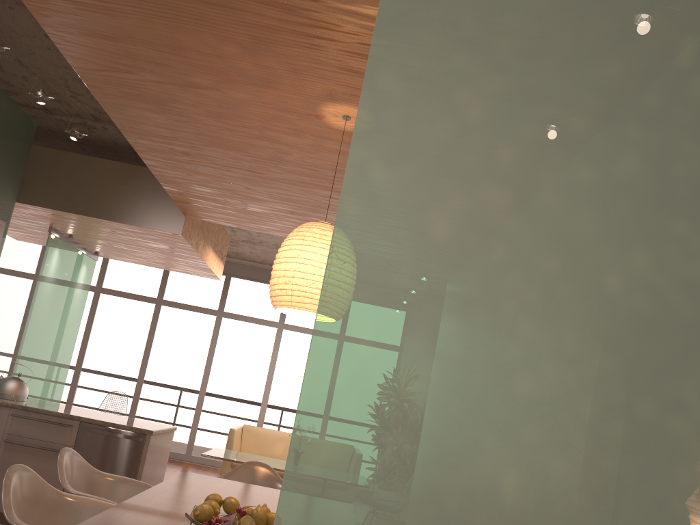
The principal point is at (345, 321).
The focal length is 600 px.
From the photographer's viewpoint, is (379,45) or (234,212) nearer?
(379,45)

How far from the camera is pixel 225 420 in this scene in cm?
972

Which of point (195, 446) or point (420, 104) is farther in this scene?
point (195, 446)

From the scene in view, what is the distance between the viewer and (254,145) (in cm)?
363

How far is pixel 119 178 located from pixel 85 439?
2.47m

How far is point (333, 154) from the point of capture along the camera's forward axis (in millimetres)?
3545

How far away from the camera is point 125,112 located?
11.6 ft

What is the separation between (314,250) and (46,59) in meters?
2.68

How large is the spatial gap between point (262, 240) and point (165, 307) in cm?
247

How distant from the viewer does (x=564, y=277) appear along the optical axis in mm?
191

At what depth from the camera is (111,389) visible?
31.9 feet

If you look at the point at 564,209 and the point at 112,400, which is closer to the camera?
the point at 564,209

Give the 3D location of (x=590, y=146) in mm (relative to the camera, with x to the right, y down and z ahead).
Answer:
(80, -57, 198)

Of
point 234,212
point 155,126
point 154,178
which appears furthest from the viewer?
point 154,178

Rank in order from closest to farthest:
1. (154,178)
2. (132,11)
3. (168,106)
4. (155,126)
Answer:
(132,11) → (168,106) → (155,126) → (154,178)

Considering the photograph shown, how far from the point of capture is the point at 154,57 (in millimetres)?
2838

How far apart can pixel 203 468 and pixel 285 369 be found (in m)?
2.00

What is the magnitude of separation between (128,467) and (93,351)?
5.75 meters

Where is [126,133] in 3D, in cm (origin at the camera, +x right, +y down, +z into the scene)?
(-140, -120, 385)

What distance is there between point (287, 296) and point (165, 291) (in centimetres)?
770

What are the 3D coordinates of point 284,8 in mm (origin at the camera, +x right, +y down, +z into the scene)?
(-230, -1184, 2285)

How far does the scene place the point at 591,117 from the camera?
0.65ft

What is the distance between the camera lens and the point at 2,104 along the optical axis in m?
5.11
